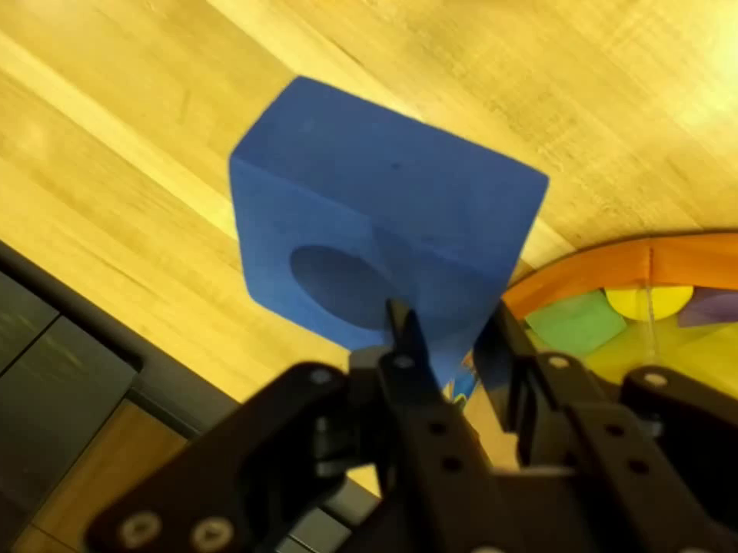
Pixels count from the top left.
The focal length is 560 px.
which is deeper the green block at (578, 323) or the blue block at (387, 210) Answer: the green block
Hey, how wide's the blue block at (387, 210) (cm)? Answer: 7.9 centimetres
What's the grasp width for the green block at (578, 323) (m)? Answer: 0.036 metres
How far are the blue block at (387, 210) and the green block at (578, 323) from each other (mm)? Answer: 179 millimetres
